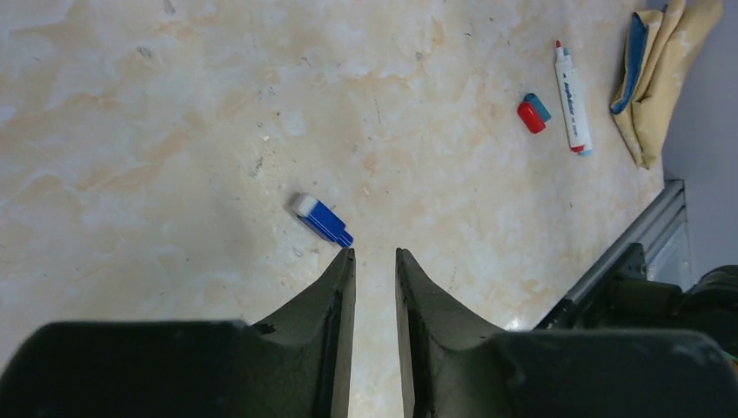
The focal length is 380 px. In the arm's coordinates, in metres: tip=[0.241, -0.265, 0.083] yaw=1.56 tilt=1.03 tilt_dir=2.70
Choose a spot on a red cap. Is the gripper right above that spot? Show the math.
Red cap: at (529, 115)
Going straight down, the gripper lands at: (298, 246)
Gap right in the image ≈ 0.214 m
Gap up in the image ≈ 0.107 m
Image right, in the arm's axes = (cos(yaw), sin(yaw)) = (cos(1.56), sin(1.56)) = (0.011, 1.000)
Image up, in the arm's axes = (-sin(yaw), cos(yaw)) = (-1.000, 0.011)
Move = gap right × image right + gap up × image up = 0.214 × (0.011, 1.000) + 0.107 × (-1.000, 0.011) = (-0.105, 0.215) m
New position = tip + move = (0.241, -0.265) + (-0.105, 0.215) = (0.136, -0.050) m
Distance to move = √((-0.105)² + 0.215²) = 0.239 m
Lined up (within 0.02 m)? 0.239 ≥ 0.02, so no
